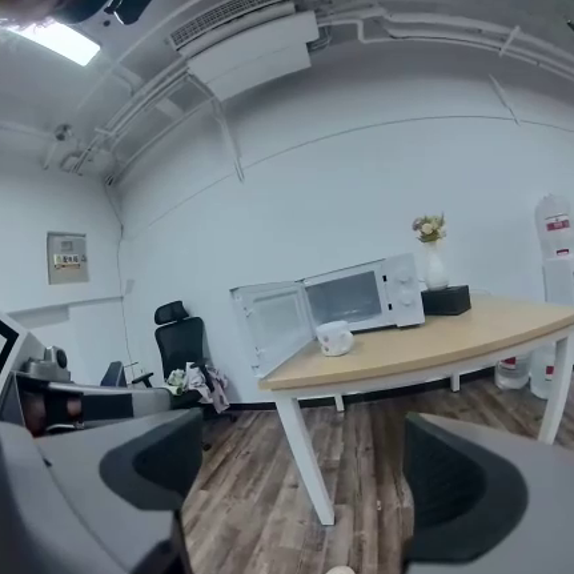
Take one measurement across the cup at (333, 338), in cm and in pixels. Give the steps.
True size: about 9.7 cm
Edges: (320, 342), (352, 334)
Apparent size = sqrt((352 - 320)^2 + (342 - 334)^2) = 33 px
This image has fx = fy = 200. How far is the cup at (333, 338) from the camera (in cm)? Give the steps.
Distance = focal length * true size / apparent size = 200 * 9.7 / 33 = 58.8 cm
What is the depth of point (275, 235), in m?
1.527
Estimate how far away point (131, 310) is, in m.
1.983
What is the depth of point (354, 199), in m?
1.351
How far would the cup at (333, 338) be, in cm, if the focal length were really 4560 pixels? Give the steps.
Distance = focal length * true size / apparent size = 4560 * 9.7 / 33 = 1340.4 cm
